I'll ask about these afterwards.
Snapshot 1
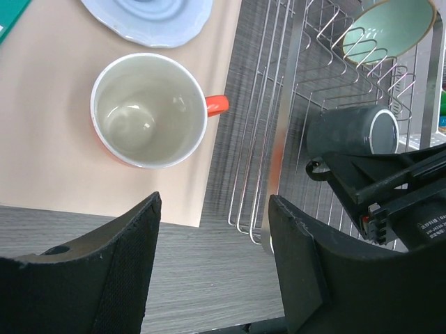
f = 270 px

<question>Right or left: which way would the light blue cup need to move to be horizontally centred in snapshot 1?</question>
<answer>left</answer>
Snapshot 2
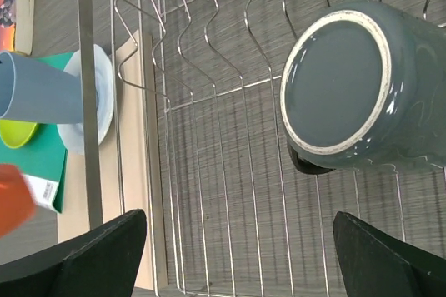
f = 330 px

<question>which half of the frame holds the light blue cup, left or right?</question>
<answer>left</answer>
